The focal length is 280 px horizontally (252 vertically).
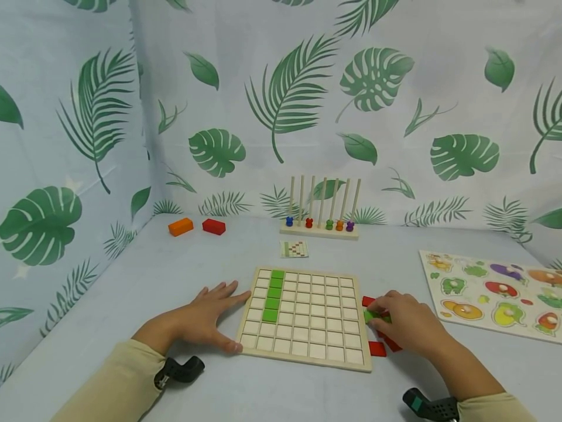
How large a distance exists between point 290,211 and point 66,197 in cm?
50.9

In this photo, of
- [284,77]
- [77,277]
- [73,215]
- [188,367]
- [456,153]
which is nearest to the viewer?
[188,367]

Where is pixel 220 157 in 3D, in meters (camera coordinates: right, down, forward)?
(-0.156, -0.151, 0.721)

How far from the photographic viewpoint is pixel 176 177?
30.40 inches

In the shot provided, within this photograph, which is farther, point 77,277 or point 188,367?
point 77,277

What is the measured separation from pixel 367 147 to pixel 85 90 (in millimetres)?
580

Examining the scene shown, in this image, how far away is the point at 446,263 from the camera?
67.7cm

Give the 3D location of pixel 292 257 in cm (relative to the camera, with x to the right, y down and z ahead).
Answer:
(2.7, 12.4, 68.2)

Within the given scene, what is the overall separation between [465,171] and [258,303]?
23.26 inches

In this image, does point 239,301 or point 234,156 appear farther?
point 234,156

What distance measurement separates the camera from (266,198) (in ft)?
2.631

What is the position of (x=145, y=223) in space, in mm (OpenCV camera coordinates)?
(-395, 41, 800)

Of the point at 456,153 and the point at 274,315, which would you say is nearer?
the point at 274,315

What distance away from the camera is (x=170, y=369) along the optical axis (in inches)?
15.69

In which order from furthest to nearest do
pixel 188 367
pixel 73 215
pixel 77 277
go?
pixel 77 277
pixel 73 215
pixel 188 367

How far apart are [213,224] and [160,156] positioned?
0.246 m

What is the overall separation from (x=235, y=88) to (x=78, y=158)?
13.92 inches

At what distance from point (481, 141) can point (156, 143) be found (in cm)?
76.3

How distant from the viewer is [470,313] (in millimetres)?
548

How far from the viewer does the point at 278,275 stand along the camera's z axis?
623 mm

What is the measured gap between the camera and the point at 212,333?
17.50 inches

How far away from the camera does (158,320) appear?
1.411ft

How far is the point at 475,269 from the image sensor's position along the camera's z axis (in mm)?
663
